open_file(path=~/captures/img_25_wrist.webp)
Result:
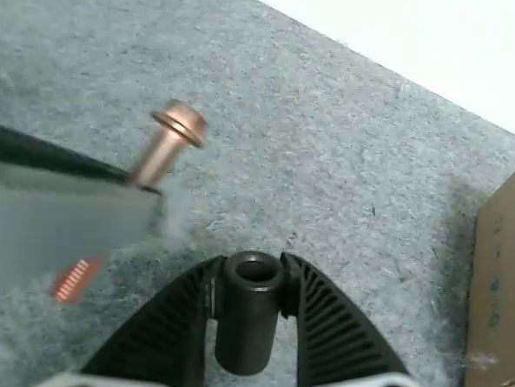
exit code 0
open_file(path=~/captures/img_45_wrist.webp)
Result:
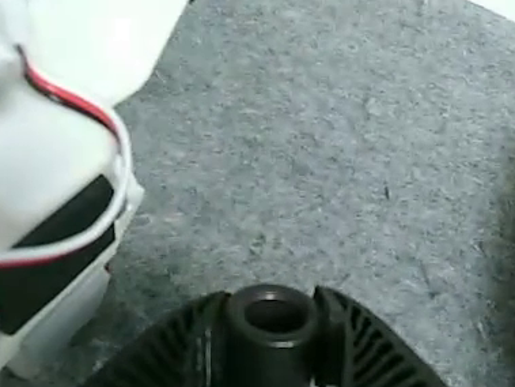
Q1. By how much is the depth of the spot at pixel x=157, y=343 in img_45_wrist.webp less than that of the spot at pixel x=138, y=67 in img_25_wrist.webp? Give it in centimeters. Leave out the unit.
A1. 21.1

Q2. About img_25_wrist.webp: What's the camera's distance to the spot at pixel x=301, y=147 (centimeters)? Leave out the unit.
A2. 29.8

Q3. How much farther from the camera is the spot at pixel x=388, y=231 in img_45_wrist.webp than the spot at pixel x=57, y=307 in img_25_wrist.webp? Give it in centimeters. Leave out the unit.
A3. 7.1

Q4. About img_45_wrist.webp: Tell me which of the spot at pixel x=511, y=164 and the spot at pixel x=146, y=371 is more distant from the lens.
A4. spot at pixel x=511, y=164

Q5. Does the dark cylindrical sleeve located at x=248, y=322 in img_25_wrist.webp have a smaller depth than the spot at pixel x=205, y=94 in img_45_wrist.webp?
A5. yep

